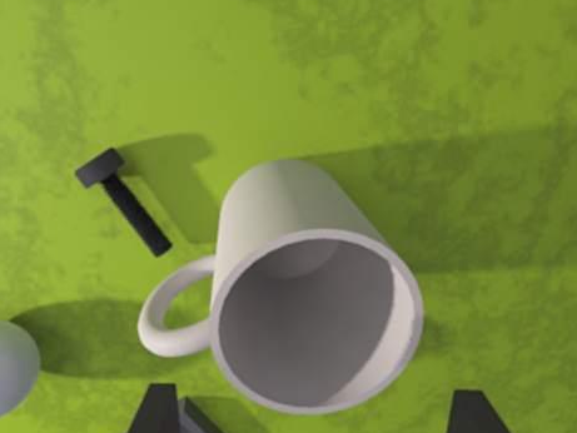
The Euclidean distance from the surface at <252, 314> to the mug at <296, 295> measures 37 millimetres.
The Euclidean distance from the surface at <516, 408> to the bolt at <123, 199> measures 286 millimetres.
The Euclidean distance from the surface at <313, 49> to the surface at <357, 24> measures 23 millimetres.
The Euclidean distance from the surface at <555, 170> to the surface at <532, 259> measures 53 millimetres.
